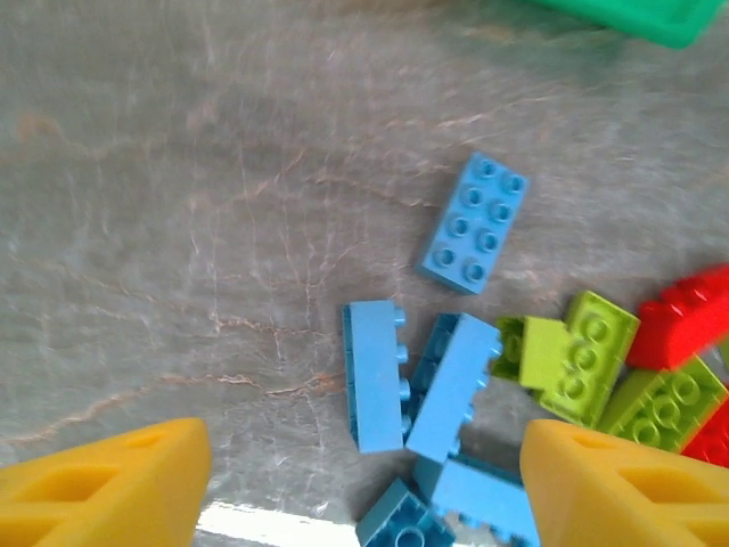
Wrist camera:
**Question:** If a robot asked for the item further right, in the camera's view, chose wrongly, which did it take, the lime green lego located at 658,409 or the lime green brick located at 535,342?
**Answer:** the lime green brick

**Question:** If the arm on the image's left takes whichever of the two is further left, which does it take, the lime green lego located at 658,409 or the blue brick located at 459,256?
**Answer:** the blue brick

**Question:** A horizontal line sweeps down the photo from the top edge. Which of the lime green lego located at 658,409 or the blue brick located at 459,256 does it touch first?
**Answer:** the blue brick

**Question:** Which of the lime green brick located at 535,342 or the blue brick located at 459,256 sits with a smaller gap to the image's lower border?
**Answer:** the lime green brick

